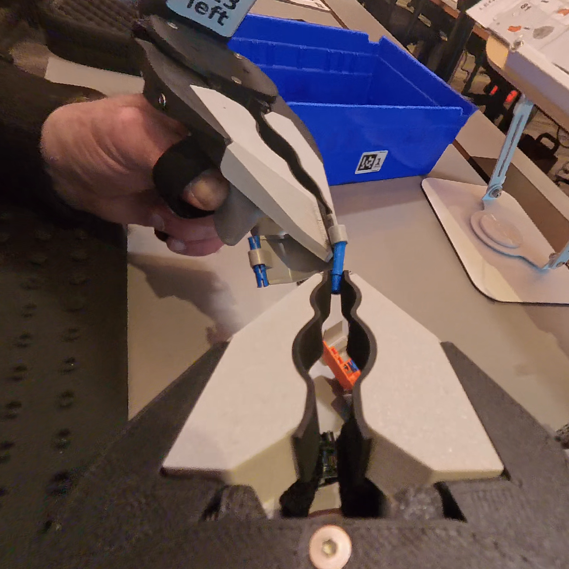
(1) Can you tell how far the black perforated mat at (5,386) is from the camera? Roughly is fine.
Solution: Around 21 cm.
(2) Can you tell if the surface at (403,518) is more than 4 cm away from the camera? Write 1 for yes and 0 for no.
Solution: 1
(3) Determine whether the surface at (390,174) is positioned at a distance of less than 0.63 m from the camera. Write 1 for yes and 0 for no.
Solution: 1
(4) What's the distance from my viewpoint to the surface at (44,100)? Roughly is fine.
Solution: Around 27 cm.
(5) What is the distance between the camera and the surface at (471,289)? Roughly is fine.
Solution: Around 36 cm.
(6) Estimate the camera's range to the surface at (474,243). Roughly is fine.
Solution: Around 41 cm.
